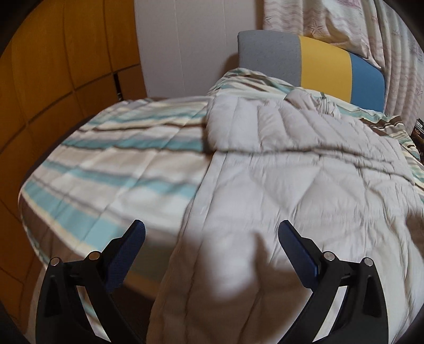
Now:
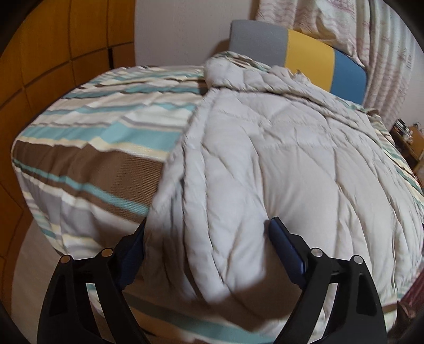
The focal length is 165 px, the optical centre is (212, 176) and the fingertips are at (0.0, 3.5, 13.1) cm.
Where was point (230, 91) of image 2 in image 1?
[240, 158]
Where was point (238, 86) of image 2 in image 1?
[250, 148]
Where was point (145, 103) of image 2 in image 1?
[136, 174]
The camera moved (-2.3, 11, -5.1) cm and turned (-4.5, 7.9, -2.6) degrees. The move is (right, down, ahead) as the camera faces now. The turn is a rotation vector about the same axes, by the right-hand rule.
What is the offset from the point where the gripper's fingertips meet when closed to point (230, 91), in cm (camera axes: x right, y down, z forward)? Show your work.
Match in image 1: (240, 158)
Lens distortion: too large to triangulate
Estimated depth ~ 25.0 cm
Right of the camera ~ 3.0 cm
Down from the camera ~ -14.4 cm
Offset = (right, down, depth) - fingertips = (3.0, -14.4, 25.0) - (0.0, 3.5, 13.1) = (3.0, -17.9, 11.9) cm
Would the fingertips close on that exact spot? no
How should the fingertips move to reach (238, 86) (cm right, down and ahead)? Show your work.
Match in image 1: (250, 148)
Lens distortion: too large to triangulate
Estimated depth ~ 25.9 cm
Right of the camera ~ 4.6 cm
Down from the camera ~ -16.1 cm
Offset = (right, down, depth) - fingertips = (4.6, -16.1, 25.9) - (0.0, 3.5, 13.1) = (4.6, -19.6, 12.8) cm
Would the fingertips close on that exact spot? no
